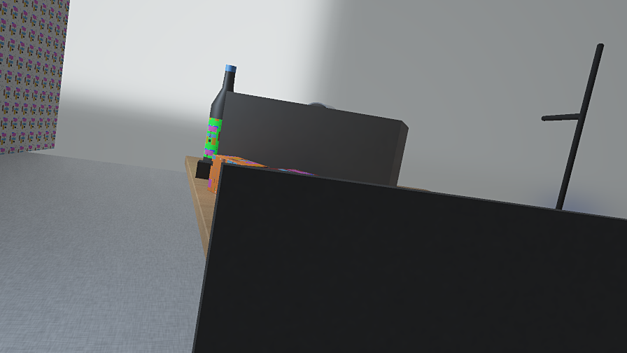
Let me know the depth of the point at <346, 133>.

roughly 871 mm

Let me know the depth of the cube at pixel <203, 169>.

roughly 1018 mm

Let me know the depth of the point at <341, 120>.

roughly 872 mm

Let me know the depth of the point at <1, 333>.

roughly 1383 mm

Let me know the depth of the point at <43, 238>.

roughly 2264 mm

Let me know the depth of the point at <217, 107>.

roughly 1124 mm

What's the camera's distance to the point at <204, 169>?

roughly 1018 mm

